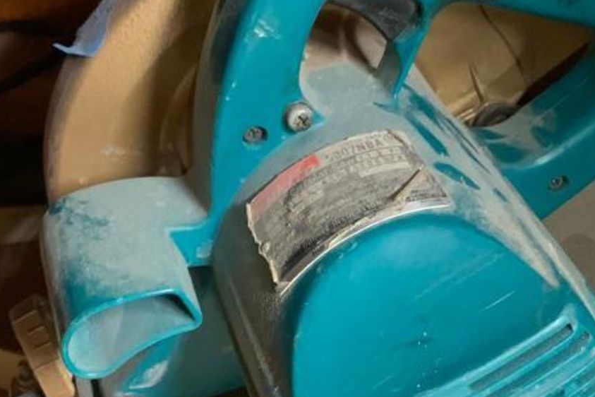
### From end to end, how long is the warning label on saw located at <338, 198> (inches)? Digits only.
3.0

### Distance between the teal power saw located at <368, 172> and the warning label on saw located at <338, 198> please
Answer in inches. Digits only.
0.7

